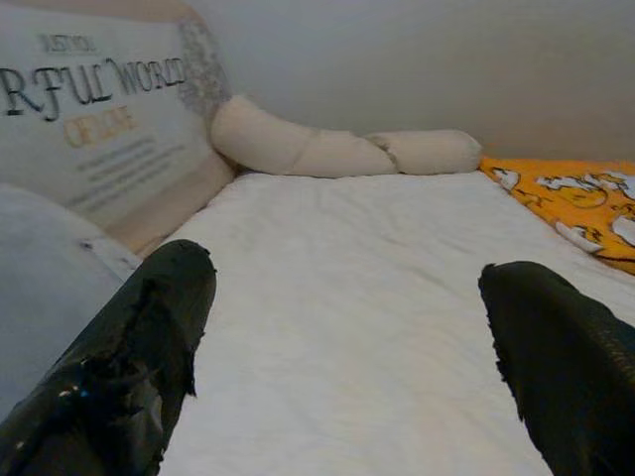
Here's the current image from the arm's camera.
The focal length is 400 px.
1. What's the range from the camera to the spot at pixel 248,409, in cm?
approximately 37.6 centimetres
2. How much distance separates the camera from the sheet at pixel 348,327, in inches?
approximately 19.4 inches
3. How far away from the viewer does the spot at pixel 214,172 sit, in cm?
approximately 100.4 centimetres
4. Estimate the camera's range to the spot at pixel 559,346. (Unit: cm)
approximately 7.2 centimetres
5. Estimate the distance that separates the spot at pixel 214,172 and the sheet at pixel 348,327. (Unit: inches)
approximately 25.6 inches
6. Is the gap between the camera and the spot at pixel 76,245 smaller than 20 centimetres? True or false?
false
